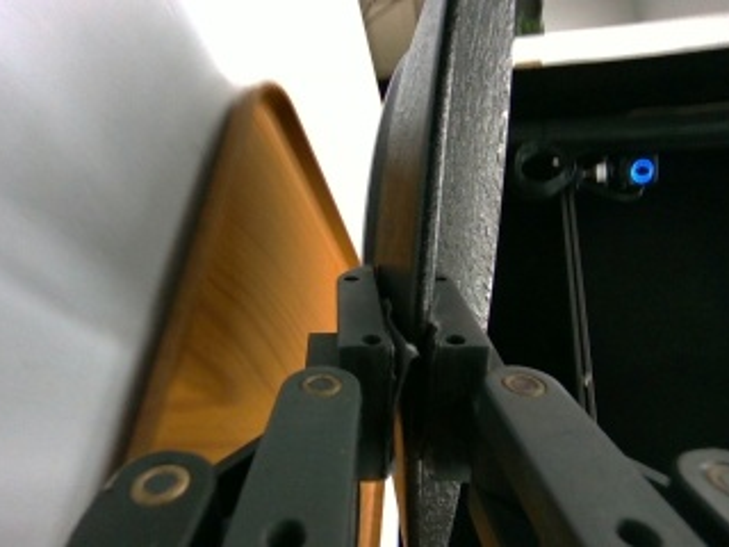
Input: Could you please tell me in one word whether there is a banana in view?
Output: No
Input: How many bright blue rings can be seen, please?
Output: There is one bright blue ring.
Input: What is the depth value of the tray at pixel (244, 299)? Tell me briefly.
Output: Somewhere near 0.217 m.
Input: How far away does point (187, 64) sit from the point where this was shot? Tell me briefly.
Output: Roughly 0.178 m.
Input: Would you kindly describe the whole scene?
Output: A dark gripper is closed around the edge of a black, textured object in the middle of the view. To the left, a brown wood-grain item with a raised rim lies on a pale surface. The right side is mostly black, with a thin rod and a small device that has a bright blue ring.
